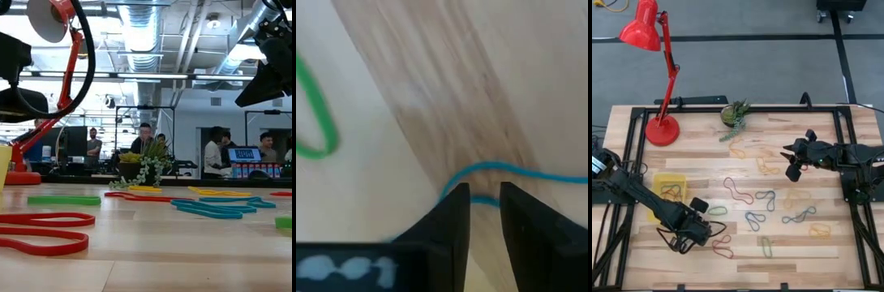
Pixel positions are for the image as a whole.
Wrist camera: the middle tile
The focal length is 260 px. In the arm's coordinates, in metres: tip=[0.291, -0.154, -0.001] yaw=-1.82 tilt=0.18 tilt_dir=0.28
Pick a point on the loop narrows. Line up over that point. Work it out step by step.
Loop narrows: at (481, 201)
Going straight down, the gripper lands at: (487, 188)
Offset right in the image ≈ -0.003 m
Offset up in the image ≈ -0.006 m
Image right, in the arm's axes = (cos(yaw), sin(yaw)) = (cos(-1.82), sin(-1.82)) = (-0.247, -0.969)
Image up, in the arm's axes = (-sin(yaw), cos(yaw)) = (0.969, -0.247)
Move = offset right × image right + offset up × image up = -0.003 × (-0.247, -0.969) + (-0.006) × (0.969, -0.247) = (-0.005, 0.004) m
Goal = tip + move = (0.291, -0.154) + (-0.005, 0.004) = (0.286, -0.150) m
Distance to move = √((-0.005)² + 0.004²) = 0.006 m
Lined up before the move (within 0.02 m)? 0.006 < 0.02, so yes
